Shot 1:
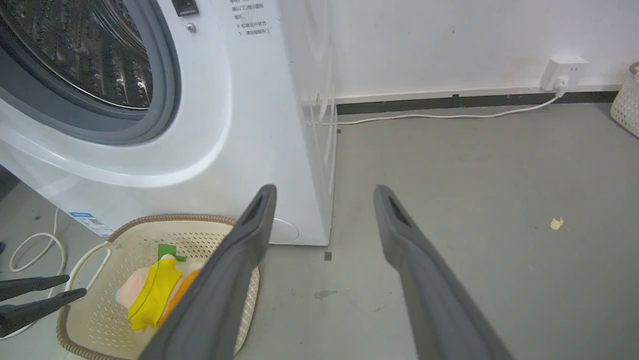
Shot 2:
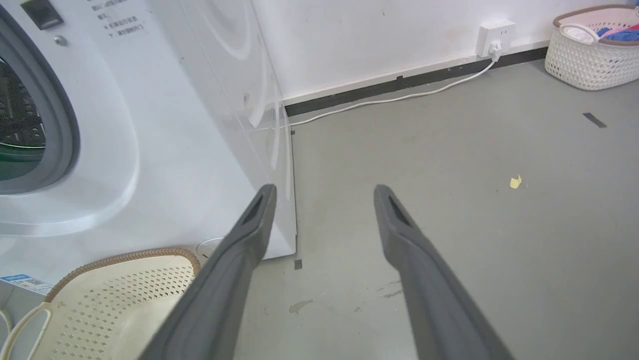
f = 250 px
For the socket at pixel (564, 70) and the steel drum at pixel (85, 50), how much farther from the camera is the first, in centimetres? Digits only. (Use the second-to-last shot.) 27.7
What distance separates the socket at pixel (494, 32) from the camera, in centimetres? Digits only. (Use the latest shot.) 71.1
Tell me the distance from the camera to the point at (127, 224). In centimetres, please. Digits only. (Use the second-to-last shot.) 47.5
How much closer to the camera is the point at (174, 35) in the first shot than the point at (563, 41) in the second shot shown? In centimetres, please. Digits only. 40.8
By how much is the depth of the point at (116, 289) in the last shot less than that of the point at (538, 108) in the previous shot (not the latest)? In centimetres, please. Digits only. 30.6
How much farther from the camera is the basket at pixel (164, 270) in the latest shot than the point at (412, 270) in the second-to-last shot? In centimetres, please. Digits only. 36.7
